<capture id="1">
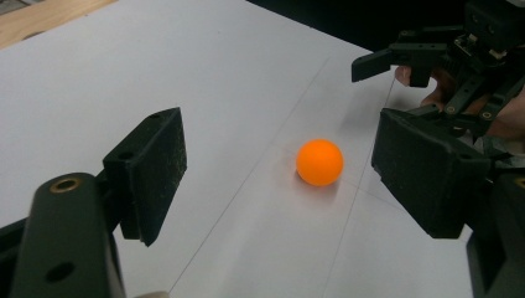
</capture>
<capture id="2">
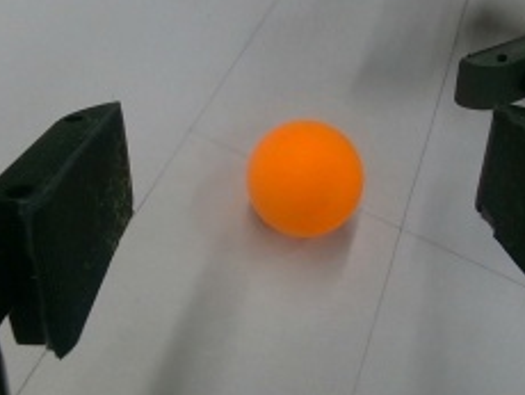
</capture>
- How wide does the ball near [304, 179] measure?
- Roughly 38 mm
